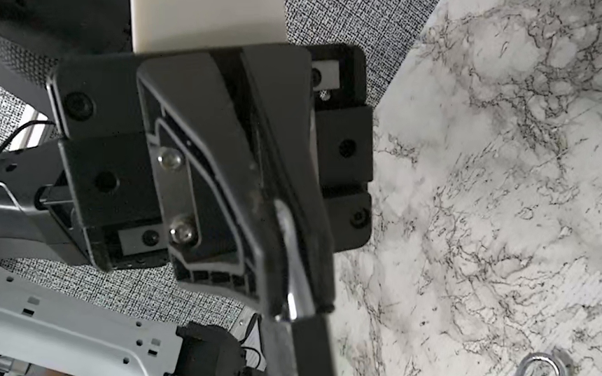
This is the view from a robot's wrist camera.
### How far away from the viewer does the spot at (309, 202) sit (centimeters)?
Roughly 9.2 centimeters

### quick check: the spot at (565, 21) or the spot at (362, 0) closer to cam?
The spot at (565, 21)

### The spot at (555, 366) — depth (centimeters)?
Roughly 25.0 centimeters

### In terms of depth, which comes first from the camera: the spot at (332, 14) or the spot at (336, 146)?
The spot at (336, 146)

### how far apart the spot at (565, 21) and the spot at (362, 0)
I need it in centimeters.
Roughly 35.5 centimeters

### Could you estimate how far the spot at (32, 50) is from the camera (centimeters)?
Roughly 20.3 centimeters

